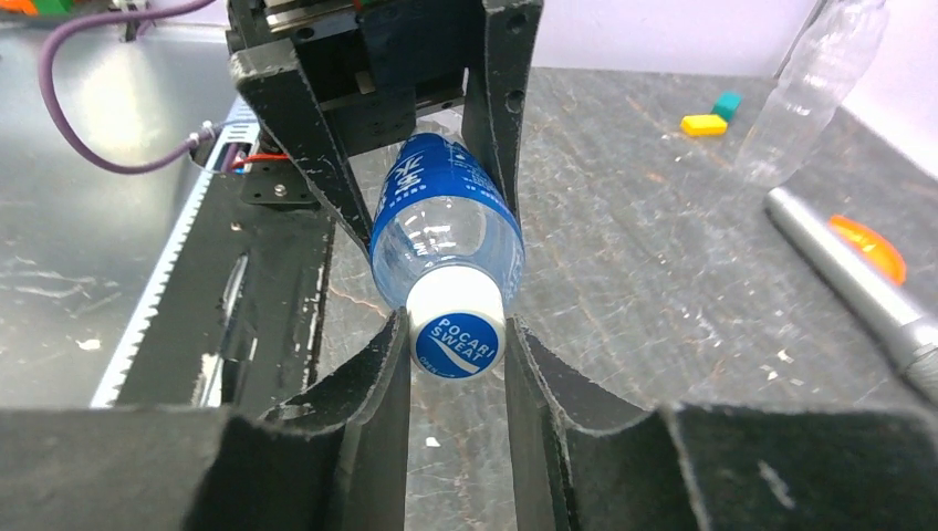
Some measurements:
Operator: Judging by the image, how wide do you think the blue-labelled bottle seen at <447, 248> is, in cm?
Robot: Maybe 5 cm.
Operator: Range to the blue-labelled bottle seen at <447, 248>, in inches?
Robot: 6 in or so.
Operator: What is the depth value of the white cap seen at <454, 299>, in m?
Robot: I'd say 0.14 m.
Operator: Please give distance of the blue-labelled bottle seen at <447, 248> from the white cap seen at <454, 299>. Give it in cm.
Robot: It's about 3 cm.
